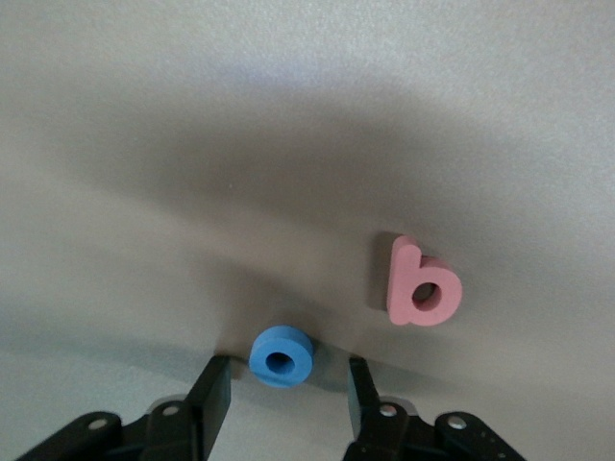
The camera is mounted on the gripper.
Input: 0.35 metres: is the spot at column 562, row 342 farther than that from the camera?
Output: No
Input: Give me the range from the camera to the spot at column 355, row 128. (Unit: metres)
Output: 0.116
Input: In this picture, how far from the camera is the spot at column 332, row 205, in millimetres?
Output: 126
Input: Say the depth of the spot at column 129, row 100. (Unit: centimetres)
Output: 11.4
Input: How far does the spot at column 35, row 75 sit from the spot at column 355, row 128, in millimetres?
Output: 99
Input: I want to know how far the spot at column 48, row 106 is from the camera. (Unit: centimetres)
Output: 11.5
